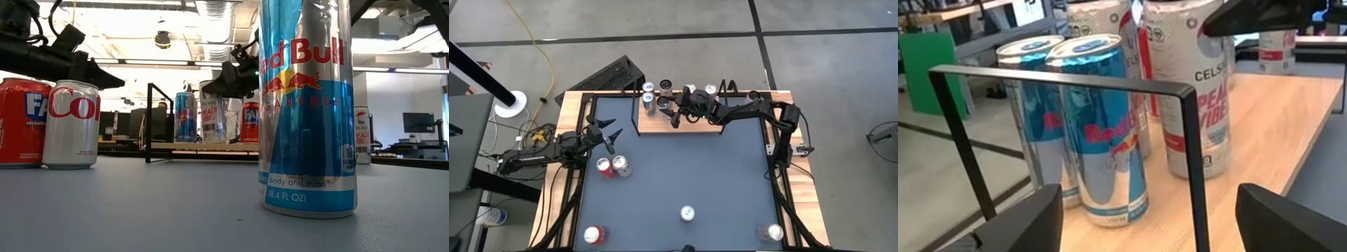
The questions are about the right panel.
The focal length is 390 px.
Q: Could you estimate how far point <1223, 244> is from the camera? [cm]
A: 26.4
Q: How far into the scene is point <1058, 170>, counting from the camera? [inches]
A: 12.3
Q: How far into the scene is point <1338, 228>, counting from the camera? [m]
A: 0.076
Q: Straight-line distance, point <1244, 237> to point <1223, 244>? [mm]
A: 175
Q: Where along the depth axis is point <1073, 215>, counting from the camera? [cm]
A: 32.9
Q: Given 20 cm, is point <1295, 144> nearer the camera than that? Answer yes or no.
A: No
